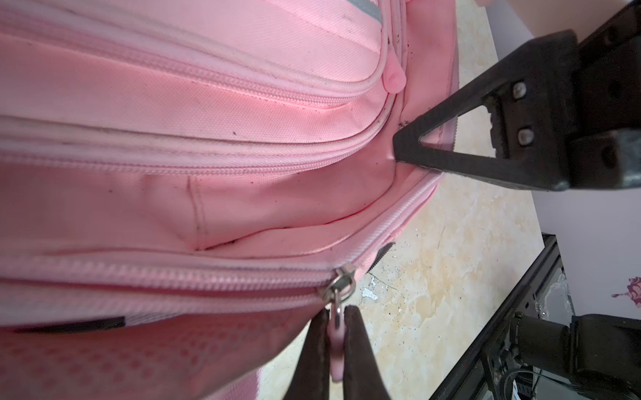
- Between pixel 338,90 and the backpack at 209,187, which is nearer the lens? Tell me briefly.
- Of the backpack at 209,187 and pixel 338,90, nearest the camera position is the backpack at 209,187.
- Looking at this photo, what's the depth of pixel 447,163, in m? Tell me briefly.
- The estimated depth of pixel 447,163 from the camera is 0.120 m.
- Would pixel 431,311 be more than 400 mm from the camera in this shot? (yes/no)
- No.
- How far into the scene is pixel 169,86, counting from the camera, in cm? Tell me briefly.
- Pixel 169,86 lies at roughly 8.7 cm from the camera.
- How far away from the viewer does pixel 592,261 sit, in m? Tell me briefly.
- Pixel 592,261 sits 0.502 m from the camera.
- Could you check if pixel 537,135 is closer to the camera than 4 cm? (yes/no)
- No.
